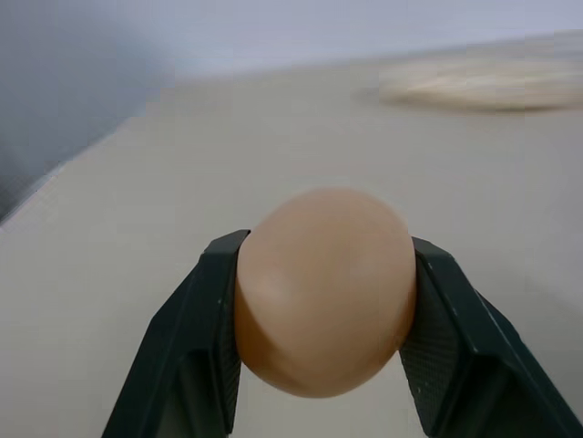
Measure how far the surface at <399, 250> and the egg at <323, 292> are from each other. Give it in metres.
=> 0.019 m
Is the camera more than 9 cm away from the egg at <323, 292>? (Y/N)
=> N
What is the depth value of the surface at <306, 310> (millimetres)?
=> 66 mm
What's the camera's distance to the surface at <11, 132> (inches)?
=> 32.8 in
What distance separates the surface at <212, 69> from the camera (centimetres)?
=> 79.4 cm
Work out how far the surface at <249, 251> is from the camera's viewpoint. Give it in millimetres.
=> 75 mm
